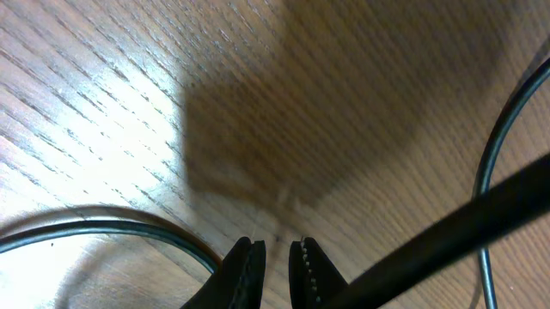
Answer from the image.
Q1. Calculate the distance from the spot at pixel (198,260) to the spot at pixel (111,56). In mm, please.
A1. Approx. 82 millimeters.

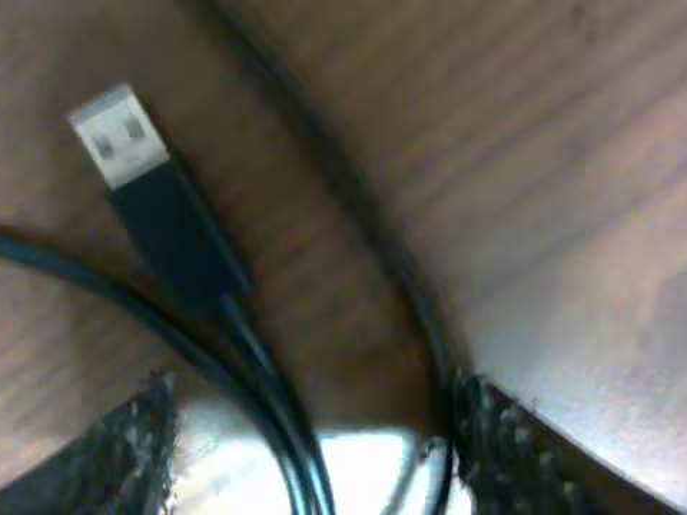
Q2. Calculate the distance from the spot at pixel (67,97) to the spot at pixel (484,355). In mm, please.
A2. Approx. 91 millimeters.

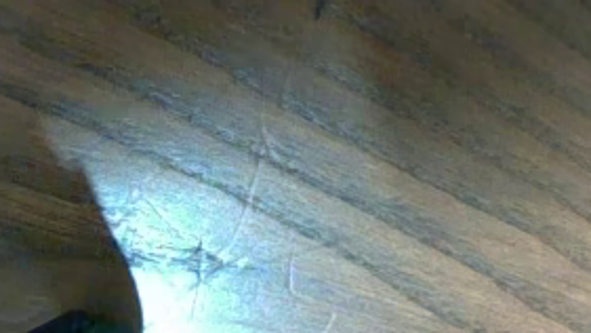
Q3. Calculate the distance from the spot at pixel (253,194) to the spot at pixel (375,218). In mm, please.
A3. Approx. 19 millimeters.

